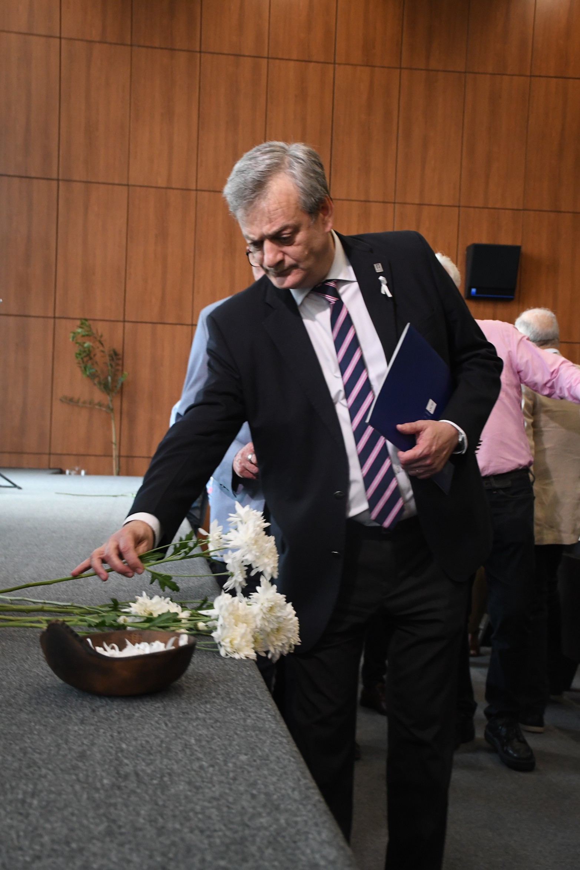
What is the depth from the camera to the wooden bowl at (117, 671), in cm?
95.2
